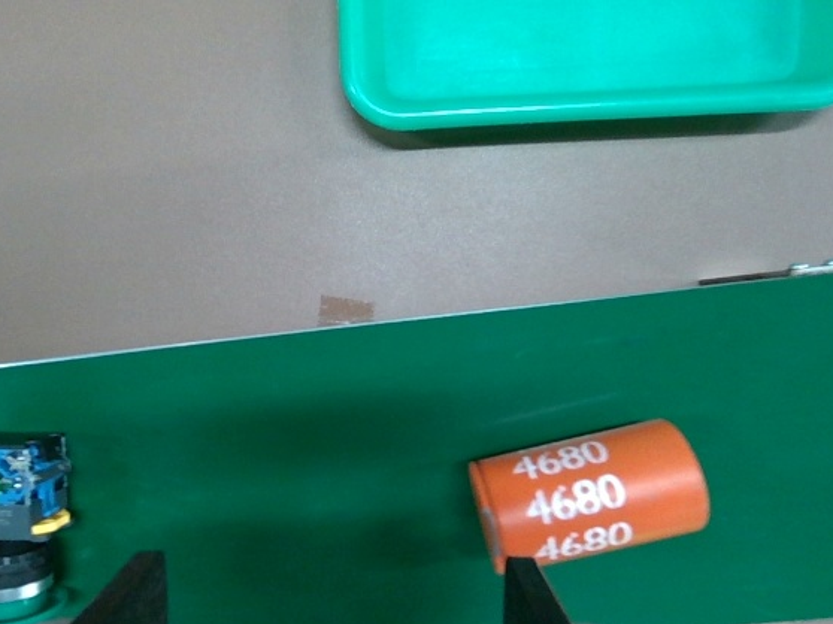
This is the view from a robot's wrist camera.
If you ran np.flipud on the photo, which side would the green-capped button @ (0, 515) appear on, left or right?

Left.

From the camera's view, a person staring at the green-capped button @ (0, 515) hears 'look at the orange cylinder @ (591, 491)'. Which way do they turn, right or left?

Right.

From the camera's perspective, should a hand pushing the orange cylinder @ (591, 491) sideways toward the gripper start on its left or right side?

Right.

